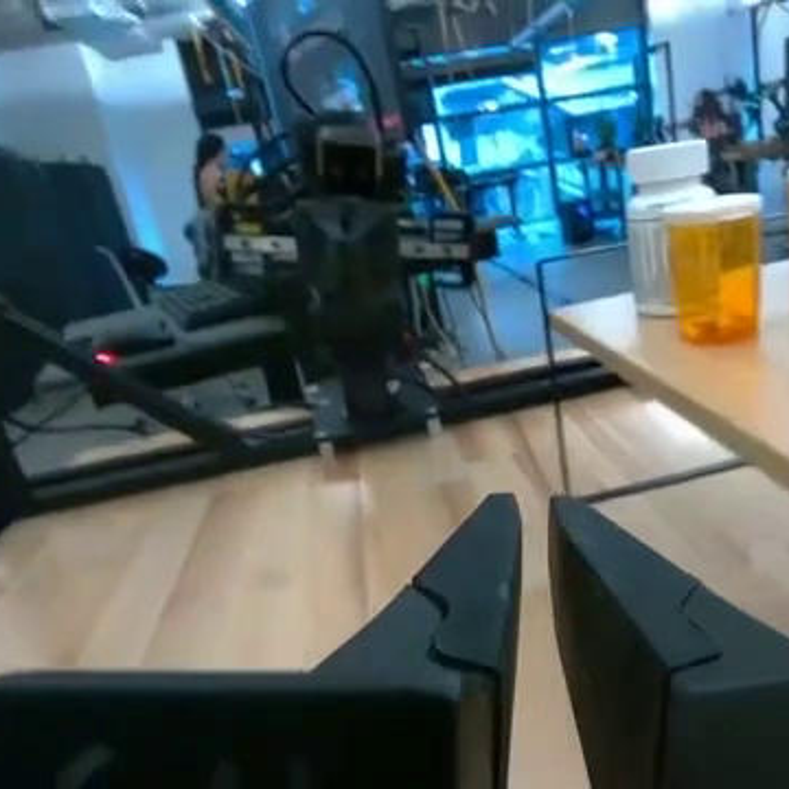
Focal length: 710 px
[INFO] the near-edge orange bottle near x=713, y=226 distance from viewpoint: 32.3 cm.
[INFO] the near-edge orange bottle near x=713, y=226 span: 6.8 cm.
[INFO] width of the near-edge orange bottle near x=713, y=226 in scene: 4.0 cm.
